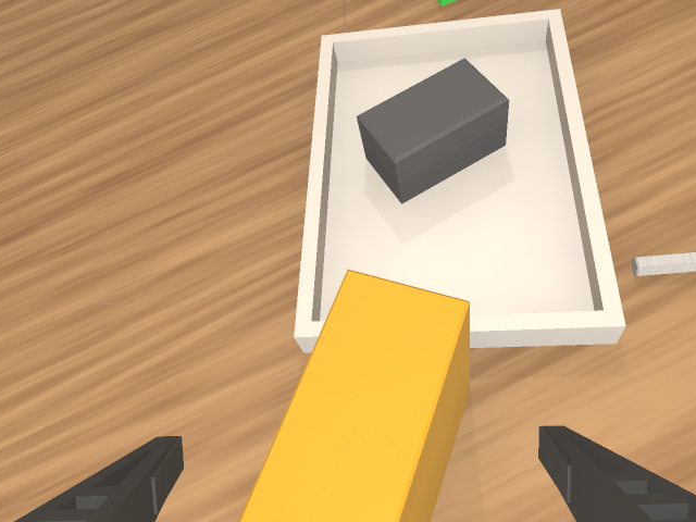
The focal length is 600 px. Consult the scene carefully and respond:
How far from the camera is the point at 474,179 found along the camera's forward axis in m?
0.27

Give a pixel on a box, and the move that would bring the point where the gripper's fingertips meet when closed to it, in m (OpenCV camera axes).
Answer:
(371, 410), offset (0.003, -0.007, 0.007)

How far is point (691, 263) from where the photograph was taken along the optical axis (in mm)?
225

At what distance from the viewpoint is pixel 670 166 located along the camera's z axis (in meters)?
0.26

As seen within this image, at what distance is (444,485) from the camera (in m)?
0.21

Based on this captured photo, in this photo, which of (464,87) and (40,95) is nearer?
(464,87)

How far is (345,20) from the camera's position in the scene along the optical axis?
340mm

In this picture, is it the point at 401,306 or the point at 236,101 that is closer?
the point at 401,306

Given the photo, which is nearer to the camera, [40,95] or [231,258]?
[231,258]

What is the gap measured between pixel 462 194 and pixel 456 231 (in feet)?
0.06

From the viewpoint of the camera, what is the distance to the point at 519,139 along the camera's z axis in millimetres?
272

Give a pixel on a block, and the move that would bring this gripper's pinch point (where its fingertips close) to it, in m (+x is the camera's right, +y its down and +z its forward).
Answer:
(434, 129), offset (0.032, -0.097, 0.104)

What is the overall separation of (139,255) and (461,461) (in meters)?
0.17

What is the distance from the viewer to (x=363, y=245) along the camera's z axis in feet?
0.85

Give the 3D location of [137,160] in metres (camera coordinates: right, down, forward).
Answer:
(-0.109, -0.052, 0.312)

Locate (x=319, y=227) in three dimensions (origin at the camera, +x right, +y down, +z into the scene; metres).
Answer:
(-0.012, -0.014, 0.252)

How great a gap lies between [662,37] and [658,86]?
33 millimetres

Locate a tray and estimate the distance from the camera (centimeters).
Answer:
(477,215), 25.6 centimeters

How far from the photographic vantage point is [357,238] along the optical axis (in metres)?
0.26

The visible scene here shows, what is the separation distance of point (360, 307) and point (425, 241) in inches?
3.92
